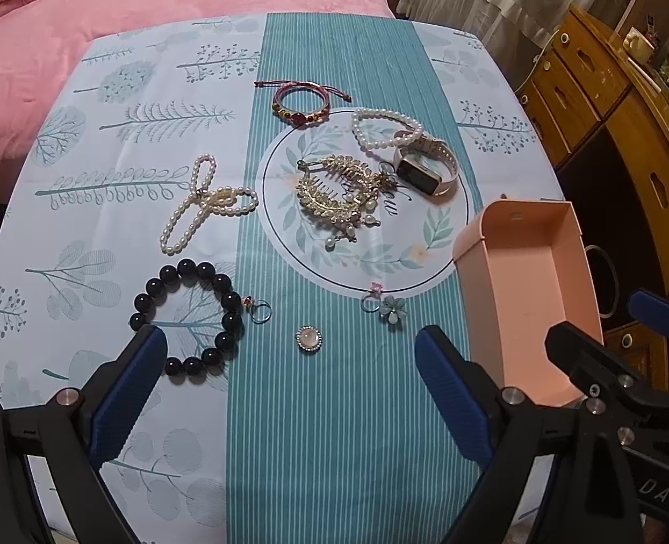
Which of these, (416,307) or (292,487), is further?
(416,307)

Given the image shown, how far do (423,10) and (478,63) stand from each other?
1287 millimetres

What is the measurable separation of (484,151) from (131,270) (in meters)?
0.375

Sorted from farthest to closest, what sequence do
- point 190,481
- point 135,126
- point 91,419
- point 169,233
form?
point 135,126
point 169,233
point 190,481
point 91,419

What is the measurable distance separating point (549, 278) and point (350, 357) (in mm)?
218

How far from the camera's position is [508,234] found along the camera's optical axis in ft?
0.941

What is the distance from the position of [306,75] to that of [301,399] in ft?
1.102

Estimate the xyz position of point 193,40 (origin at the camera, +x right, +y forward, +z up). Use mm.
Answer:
(-187, 341, 317)

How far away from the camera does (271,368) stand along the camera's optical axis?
23.2 centimetres

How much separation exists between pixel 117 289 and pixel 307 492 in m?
0.219

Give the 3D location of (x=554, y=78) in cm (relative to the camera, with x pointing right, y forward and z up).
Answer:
(72.8, 74.1, 56.8)

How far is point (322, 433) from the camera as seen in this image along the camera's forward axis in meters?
0.221

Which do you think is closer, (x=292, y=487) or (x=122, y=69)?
(x=292, y=487)

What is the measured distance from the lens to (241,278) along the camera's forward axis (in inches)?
9.83

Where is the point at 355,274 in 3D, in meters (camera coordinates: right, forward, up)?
(0.017, 0.263, -0.002)

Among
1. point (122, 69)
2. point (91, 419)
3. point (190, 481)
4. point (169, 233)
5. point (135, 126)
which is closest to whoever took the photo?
point (91, 419)

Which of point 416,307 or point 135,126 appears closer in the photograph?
point 416,307

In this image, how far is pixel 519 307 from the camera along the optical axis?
0.892 ft

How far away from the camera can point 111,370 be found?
77 mm

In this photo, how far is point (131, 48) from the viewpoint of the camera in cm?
32.8

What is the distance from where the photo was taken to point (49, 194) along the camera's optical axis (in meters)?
0.244

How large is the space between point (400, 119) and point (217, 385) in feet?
1.008

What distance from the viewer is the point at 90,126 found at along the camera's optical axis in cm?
27.7
